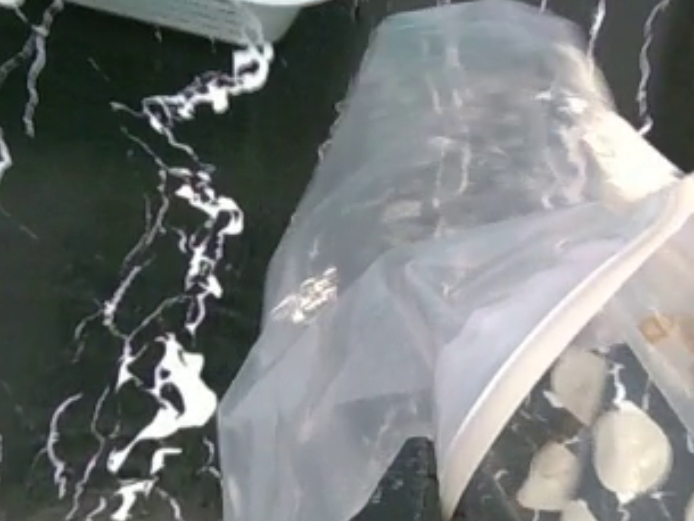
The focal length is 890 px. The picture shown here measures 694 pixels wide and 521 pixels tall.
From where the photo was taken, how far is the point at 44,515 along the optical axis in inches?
13.85

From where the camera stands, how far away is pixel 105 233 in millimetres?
387

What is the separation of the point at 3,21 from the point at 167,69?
7.1 cm

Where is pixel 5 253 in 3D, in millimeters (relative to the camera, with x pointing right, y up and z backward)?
(-137, 2, -382)

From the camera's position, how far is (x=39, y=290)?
0.38 metres

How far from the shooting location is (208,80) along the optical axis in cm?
41.0

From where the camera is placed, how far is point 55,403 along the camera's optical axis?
365 mm

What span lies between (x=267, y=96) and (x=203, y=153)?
39 millimetres

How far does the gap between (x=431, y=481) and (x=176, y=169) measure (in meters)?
0.29

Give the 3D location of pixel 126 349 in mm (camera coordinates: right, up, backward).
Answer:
(-89, -37, -373)

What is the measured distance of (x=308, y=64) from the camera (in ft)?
1.36

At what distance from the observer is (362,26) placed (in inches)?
16.64

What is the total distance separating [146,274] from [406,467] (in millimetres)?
265

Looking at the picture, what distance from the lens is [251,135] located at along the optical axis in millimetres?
404

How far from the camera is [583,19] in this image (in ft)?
1.42

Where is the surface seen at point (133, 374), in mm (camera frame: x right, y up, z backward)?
(-85, -47, -370)

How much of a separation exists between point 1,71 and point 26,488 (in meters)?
0.18

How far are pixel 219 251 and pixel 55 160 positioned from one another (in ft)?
0.26
